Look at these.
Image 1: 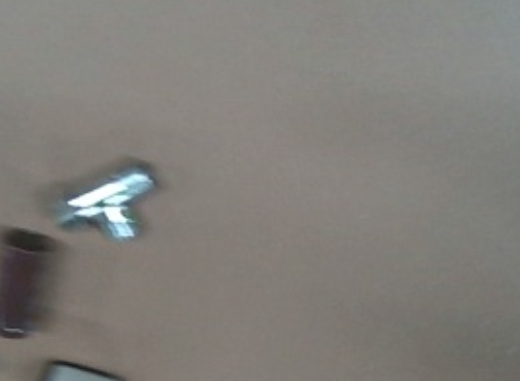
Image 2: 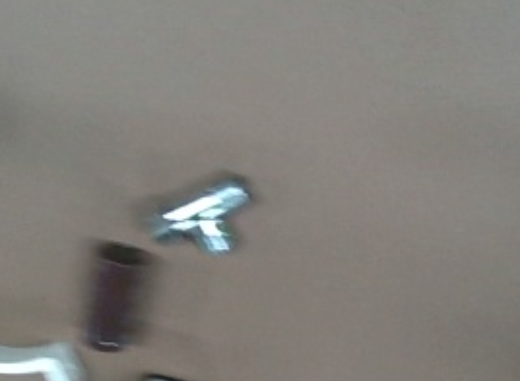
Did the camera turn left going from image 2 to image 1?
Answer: no
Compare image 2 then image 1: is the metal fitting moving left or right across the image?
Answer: left
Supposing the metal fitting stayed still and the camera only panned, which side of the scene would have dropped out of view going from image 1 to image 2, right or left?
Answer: right
